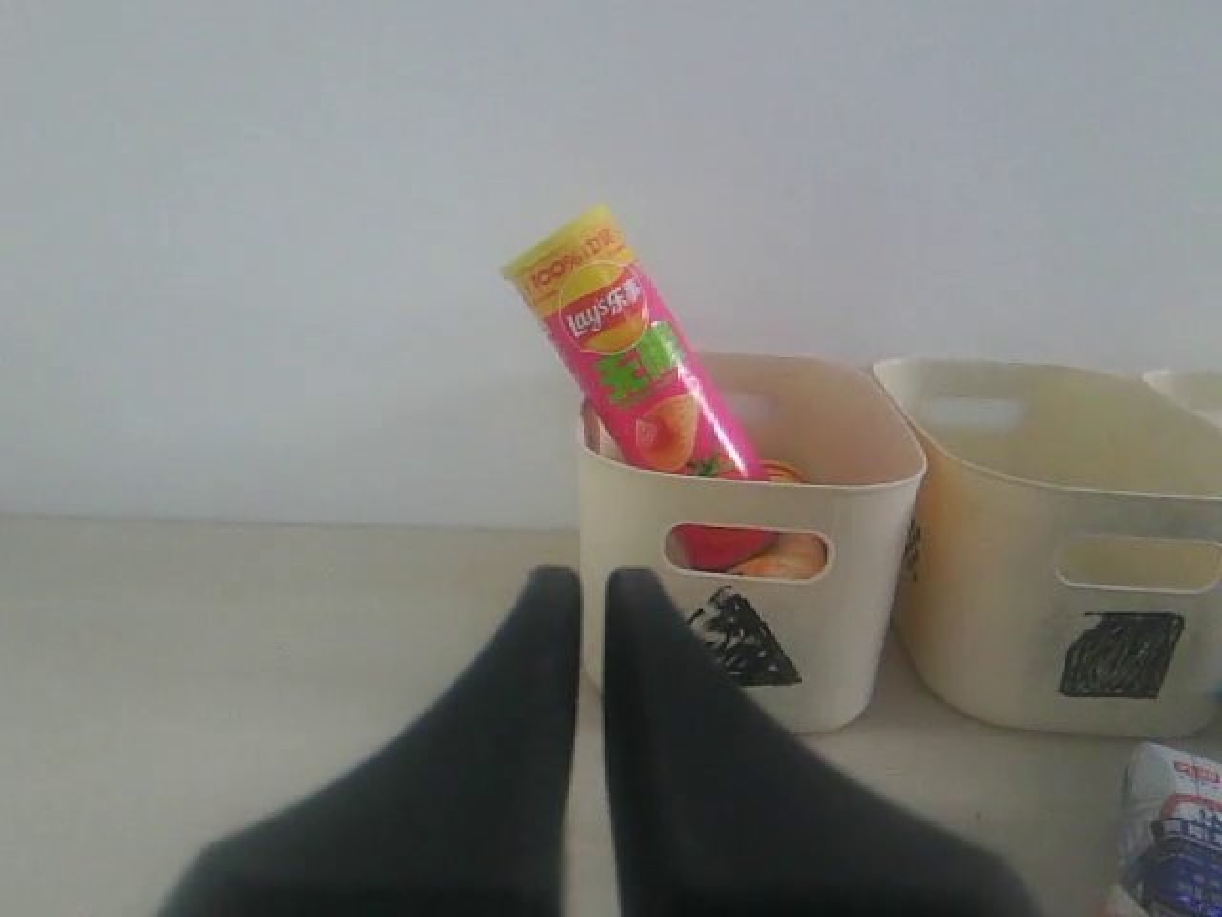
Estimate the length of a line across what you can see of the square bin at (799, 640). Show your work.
Physical size: about 15.8 cm
Opposite edges: (581, 492), (897, 567)
Size in the image = sqrt((897 - 581)^2 + (567 - 492)^2) = 325 px
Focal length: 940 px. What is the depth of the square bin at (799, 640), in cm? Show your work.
Depth = focal length * physical size / size in the image = 940 * 15.8 / 325 = 45.7 cm
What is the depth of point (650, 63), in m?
0.596
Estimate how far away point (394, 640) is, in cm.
55.5
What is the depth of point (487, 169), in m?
0.620
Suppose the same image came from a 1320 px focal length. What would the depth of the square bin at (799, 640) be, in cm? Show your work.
Depth = focal length * physical size / size in the image = 1320 * 15.8 / 325 = 64.2 cm
